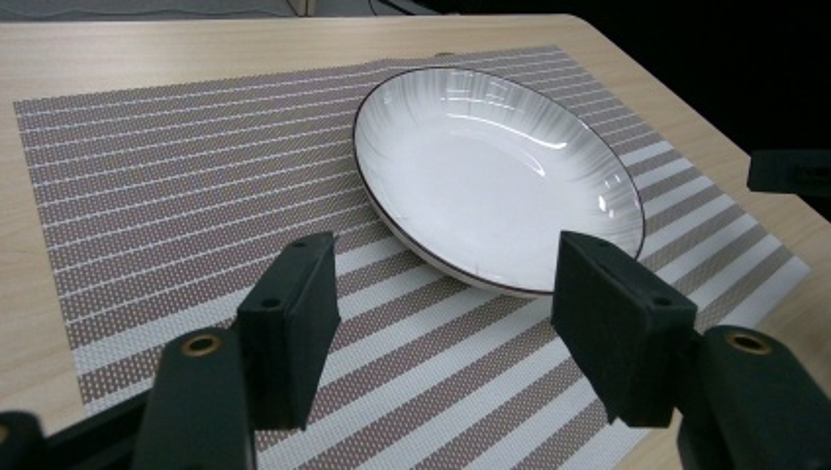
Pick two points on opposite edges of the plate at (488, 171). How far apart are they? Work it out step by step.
True span ≈ 17.5 cm
Edge pixels: (358, 115), (635, 254)
Apparent span = √((635 - 358)² + (254 - 115)²) = 310 px
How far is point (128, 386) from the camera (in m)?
0.161
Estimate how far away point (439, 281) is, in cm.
22.9
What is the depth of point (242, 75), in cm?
28.7
